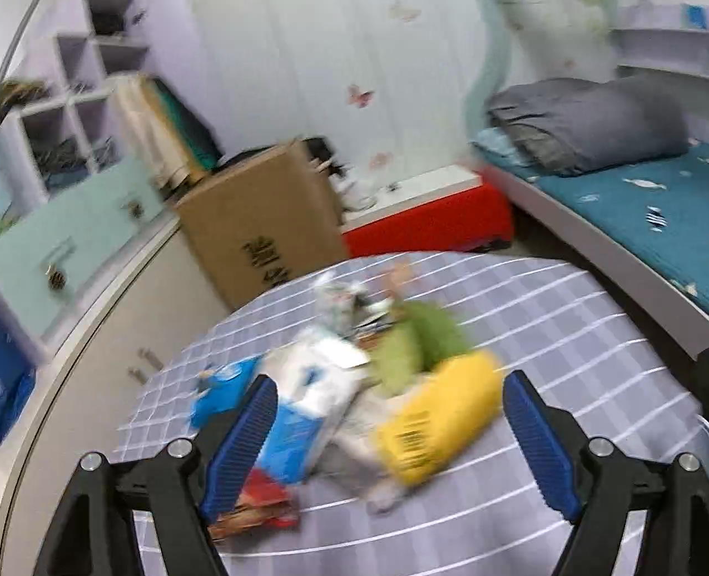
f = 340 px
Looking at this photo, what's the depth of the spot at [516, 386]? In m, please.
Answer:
approximately 0.10 metres
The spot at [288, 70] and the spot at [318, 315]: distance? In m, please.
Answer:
approximately 1.46 metres
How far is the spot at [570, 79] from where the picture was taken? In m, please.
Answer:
approximately 1.27 metres
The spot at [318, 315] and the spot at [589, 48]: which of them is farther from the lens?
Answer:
the spot at [589, 48]
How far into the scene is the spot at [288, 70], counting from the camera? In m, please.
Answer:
approximately 1.37 metres
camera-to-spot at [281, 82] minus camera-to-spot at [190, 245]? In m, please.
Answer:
approximately 0.32 metres
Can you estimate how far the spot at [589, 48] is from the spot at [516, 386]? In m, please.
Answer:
approximately 2.24 metres
